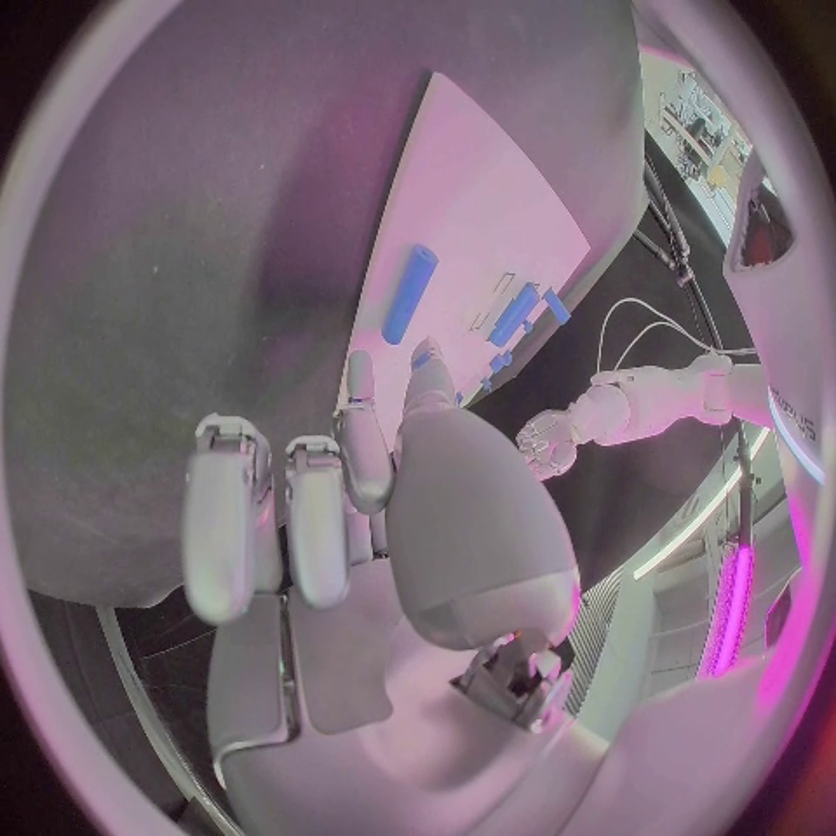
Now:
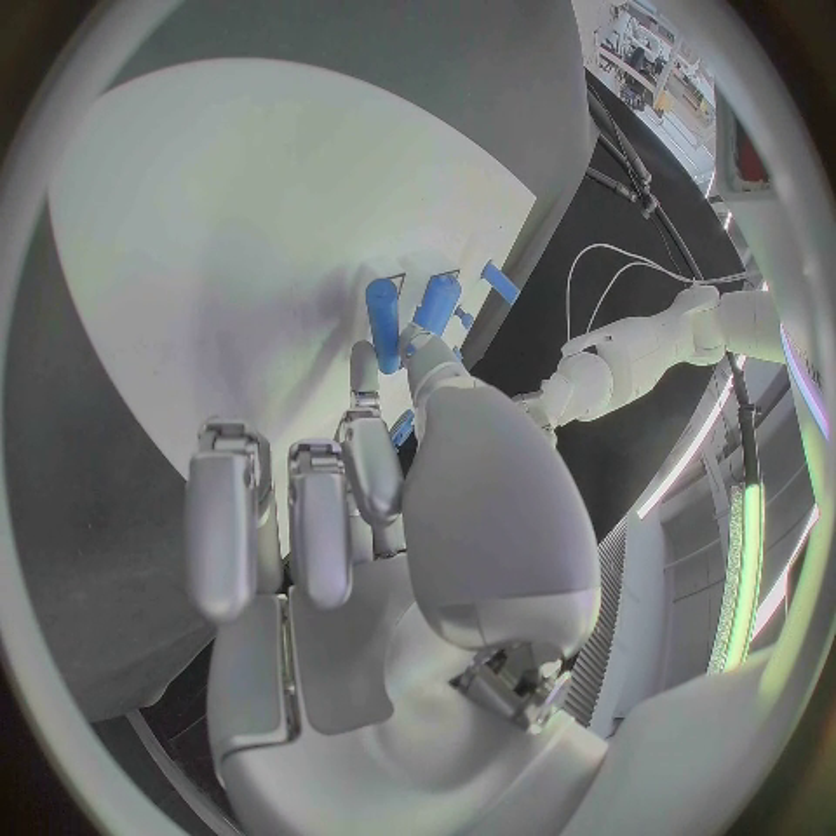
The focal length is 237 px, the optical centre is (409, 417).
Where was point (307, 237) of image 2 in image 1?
[485, 232]
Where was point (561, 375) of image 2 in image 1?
[587, 398]
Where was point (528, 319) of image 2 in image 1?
[563, 351]
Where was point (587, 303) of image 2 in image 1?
[618, 347]
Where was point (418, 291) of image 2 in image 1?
[516, 289]
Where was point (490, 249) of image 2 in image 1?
[552, 278]
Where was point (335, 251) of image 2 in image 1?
[489, 246]
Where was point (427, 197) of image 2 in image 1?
[533, 233]
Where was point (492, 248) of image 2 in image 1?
[553, 277]
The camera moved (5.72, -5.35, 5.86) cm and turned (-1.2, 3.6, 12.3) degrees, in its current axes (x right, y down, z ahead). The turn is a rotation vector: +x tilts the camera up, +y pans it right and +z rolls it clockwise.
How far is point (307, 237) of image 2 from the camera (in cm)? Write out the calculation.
Match in image 1: (485, 232)
Lens distortion: too large to triangulate
Estimated depth ≈ 7.4 cm
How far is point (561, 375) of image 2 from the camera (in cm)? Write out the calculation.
Match in image 1: (587, 398)
Lens distortion: too large to triangulate
Estimated depth ≈ 31.4 cm
